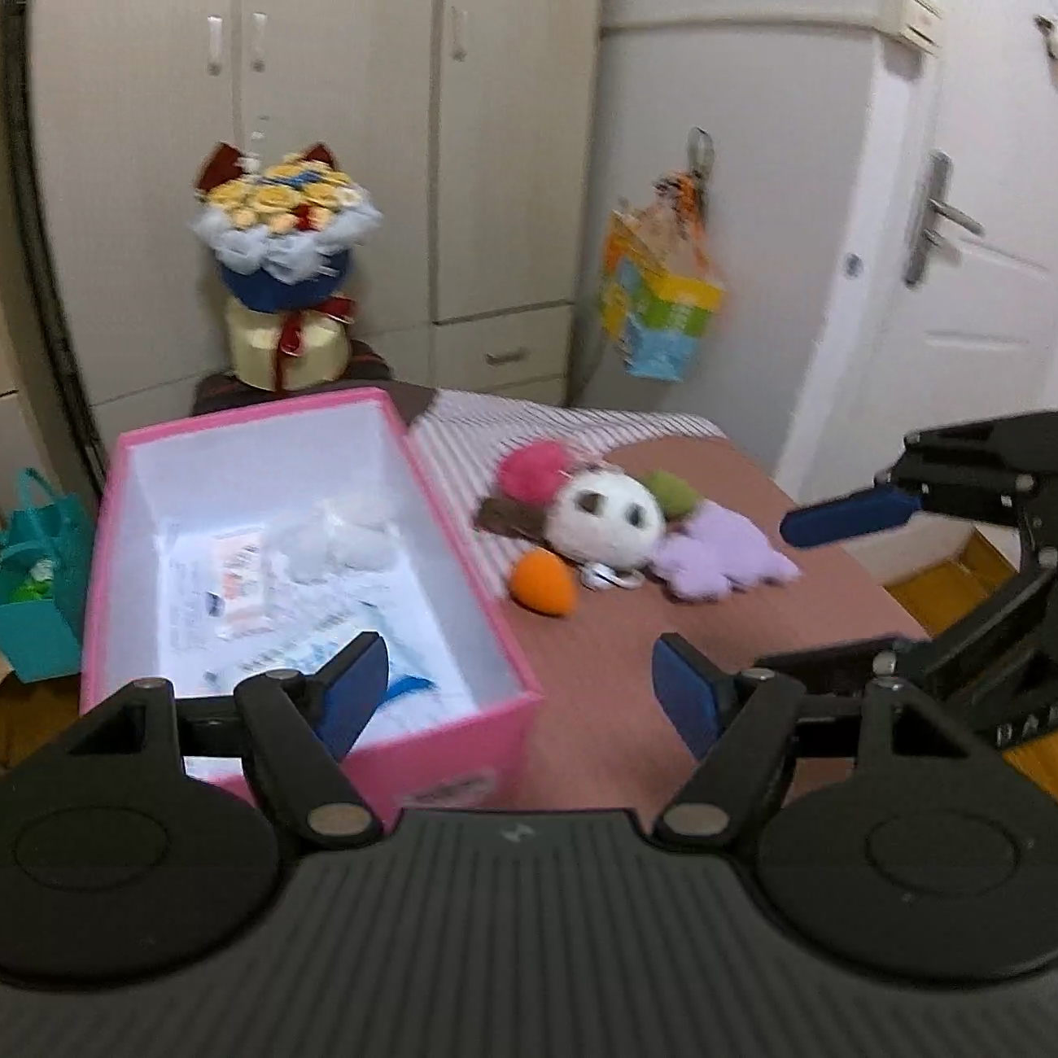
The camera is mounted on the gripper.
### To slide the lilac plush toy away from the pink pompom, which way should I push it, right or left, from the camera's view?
Right

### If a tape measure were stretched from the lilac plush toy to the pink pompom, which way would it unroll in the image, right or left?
Left

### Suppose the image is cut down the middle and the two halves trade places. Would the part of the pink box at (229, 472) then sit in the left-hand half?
No

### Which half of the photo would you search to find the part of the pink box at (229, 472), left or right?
Left

